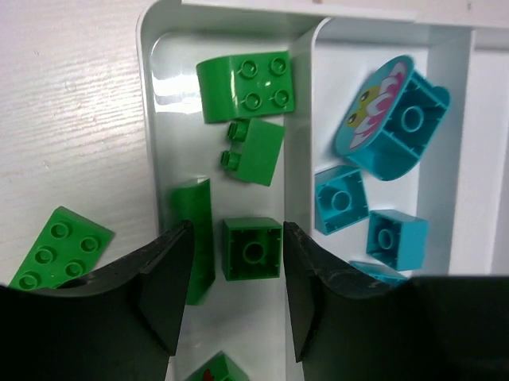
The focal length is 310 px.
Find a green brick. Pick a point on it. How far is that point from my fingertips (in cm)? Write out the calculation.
Where the fingertips would meet: at (237, 228), depth ≈ 14.9 cm
Green brick: at (251, 240), depth ≈ 17.8 cm
Ahead = object depth - fingertip depth = 17.8 - 14.9 = 2.9 cm
Right of the fingertips ≈ 0.7 cm
Down from the fingertips ≈ 1.0 cm
Total distance = √(ahead² + right² + down²) = √(2.9² + 0.7² + 1.0²) = 3.1 cm
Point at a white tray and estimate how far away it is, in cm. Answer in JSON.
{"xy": [239, 321], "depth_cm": 20.6}
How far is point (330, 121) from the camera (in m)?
0.195
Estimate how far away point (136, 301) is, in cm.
7.6
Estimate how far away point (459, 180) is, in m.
0.194
